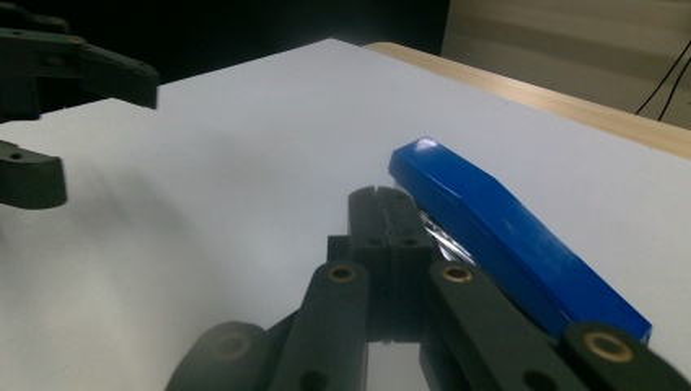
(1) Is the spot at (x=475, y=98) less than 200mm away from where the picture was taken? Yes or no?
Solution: No.
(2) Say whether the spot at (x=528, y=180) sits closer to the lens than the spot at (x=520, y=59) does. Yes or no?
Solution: Yes.
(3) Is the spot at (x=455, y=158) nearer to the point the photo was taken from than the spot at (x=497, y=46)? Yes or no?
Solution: Yes.
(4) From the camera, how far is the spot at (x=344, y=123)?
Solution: 307mm.
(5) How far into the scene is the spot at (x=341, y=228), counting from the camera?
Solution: 207mm.
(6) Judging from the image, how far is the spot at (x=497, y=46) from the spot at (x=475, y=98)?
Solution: 1212mm.
